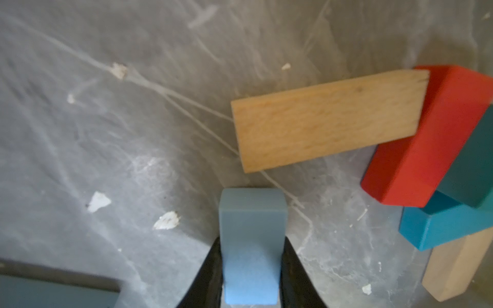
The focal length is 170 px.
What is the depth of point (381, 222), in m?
0.113
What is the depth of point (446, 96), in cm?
6.8
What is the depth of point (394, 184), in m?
0.081
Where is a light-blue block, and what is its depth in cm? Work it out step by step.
Position in the image: (252, 209)
Opposite edges: (220, 246), (283, 246)
Size in pixels = 283 − 220 = 63 px
Physical size ≈ 2.8 cm
Distance from the camera = focal length × physical size ÷ size in pixels = 170 × 2.8 ÷ 63 = 7.6 cm
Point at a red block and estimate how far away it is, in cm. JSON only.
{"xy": [411, 162], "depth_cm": 7.7}
